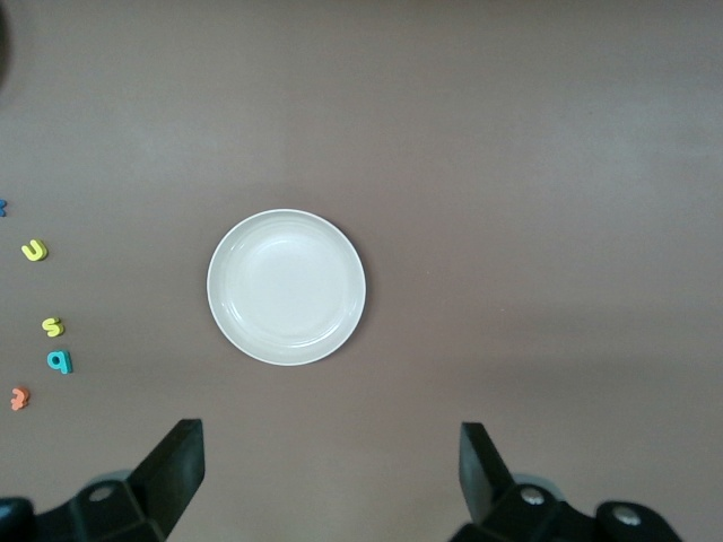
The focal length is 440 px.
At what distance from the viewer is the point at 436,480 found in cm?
60.3

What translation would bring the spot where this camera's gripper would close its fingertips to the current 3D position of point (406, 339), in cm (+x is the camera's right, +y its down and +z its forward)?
(6.6, 2.8, 41.2)

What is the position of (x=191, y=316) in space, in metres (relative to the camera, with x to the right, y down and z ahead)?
(-0.230, 0.058, 0.580)

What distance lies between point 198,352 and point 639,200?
0.604 meters

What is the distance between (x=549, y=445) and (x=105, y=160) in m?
0.695

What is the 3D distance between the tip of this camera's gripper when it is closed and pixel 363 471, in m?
0.490

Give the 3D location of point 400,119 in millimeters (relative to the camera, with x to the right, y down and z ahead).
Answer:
(44, -189, 537)

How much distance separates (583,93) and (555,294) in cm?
24.9

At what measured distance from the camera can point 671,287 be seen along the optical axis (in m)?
0.557

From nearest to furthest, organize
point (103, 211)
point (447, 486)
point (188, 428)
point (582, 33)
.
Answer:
1. point (188, 428)
2. point (582, 33)
3. point (103, 211)
4. point (447, 486)

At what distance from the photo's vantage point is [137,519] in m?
0.100

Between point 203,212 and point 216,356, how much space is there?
0.191 m

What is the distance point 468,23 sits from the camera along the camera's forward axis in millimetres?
519

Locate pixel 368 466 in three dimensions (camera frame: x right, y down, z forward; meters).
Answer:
(0.006, 0.269, 0.602)

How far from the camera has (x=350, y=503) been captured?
61.1 centimetres

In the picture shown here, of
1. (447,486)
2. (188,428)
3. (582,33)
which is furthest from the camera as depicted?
(447,486)

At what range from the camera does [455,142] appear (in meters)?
0.539

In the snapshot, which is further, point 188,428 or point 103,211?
point 103,211

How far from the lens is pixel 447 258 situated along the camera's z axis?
559 millimetres

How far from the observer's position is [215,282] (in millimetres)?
555

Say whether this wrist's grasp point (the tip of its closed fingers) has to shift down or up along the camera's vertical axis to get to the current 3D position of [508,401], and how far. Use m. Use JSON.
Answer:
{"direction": "down", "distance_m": 0.113}

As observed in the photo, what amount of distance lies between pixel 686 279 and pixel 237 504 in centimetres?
67.6

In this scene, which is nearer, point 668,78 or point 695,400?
point 668,78

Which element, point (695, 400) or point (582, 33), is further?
point (695, 400)

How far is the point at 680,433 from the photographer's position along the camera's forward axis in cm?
58.2

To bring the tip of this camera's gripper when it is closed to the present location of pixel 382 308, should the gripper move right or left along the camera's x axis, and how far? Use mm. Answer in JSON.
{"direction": "right", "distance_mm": 34}

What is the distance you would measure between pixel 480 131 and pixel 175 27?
39.4 cm
